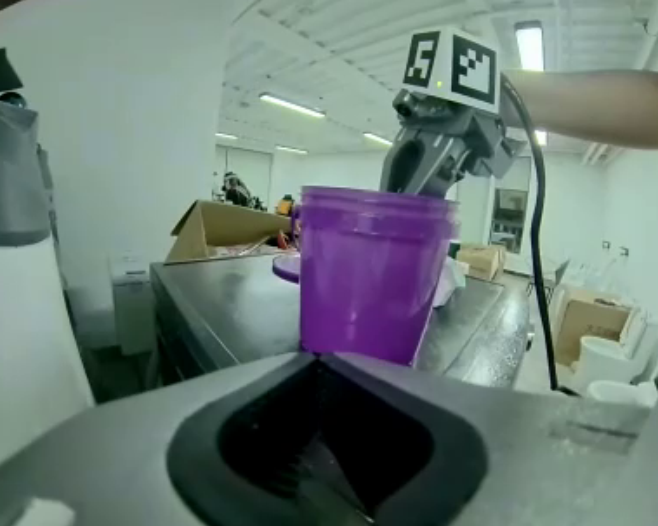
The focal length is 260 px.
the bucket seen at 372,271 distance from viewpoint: 21.6 cm.
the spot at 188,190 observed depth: 135.5 cm.
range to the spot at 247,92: 335.7 cm.
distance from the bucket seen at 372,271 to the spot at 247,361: 14.1 cm.
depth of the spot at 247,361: 23.5 cm.
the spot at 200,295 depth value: 35.4 cm.
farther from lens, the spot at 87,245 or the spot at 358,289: The spot at 87,245.
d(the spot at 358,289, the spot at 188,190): 147.7 cm.
